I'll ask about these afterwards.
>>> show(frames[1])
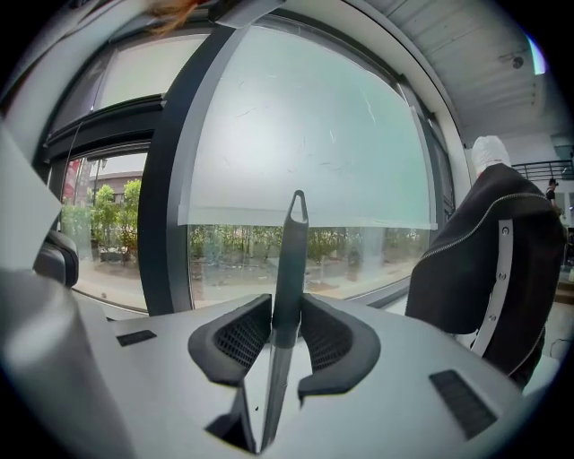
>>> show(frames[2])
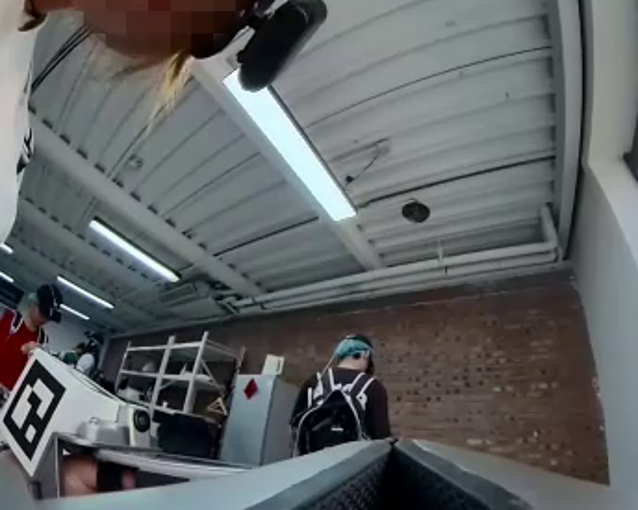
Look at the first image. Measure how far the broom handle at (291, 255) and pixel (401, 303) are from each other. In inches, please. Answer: Roughly 34.6 in
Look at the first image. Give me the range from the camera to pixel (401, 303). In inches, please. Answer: Roughly 21.5 in
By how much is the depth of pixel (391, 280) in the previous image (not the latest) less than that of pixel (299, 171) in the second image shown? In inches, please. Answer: 45.3 in
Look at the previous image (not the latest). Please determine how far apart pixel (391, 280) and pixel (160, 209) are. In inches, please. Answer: Roughly 48.3 in
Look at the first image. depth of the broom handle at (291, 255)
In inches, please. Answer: Roughly 4.0 in
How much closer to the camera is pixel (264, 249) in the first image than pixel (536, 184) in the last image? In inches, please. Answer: 53.0 in
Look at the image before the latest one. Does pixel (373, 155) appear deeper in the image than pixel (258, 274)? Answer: Yep
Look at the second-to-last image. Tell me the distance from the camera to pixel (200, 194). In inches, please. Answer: Roughly 13.6 in
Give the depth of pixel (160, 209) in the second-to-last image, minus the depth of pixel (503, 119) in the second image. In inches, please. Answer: -51.5 in
